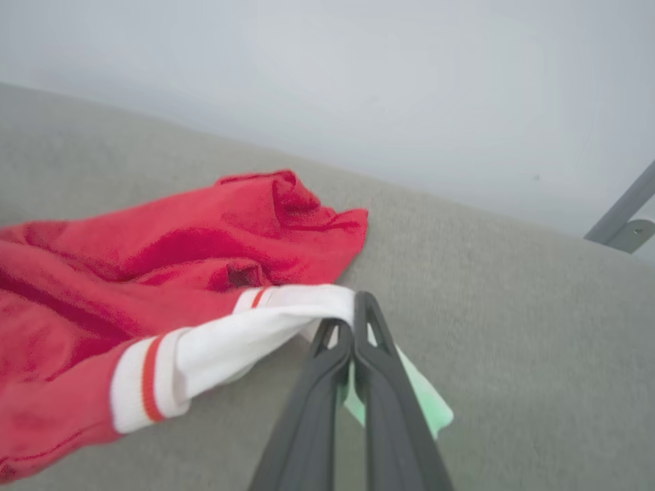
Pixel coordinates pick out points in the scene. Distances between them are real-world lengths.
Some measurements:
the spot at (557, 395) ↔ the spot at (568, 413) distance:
1.2 cm
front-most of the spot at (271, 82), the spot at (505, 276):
the spot at (505, 276)
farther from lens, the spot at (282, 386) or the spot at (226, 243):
the spot at (226, 243)
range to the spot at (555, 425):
20.6 cm
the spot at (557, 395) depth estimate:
21.8 cm
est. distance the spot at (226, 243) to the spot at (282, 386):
11.0 cm
